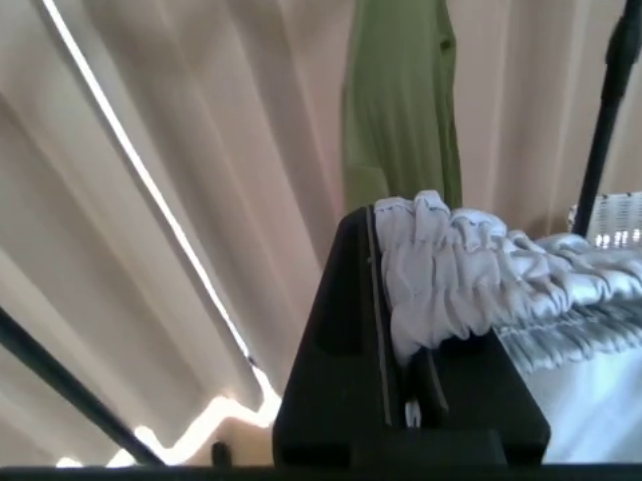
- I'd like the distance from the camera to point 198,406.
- Approximately 109 cm.
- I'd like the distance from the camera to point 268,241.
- Approximately 84 cm.
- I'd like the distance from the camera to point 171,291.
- Approximately 83 cm.
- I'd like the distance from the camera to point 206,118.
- Approximately 69 cm.
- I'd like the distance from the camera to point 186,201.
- Approximately 70 cm.
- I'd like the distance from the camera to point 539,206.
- Approximately 101 cm.
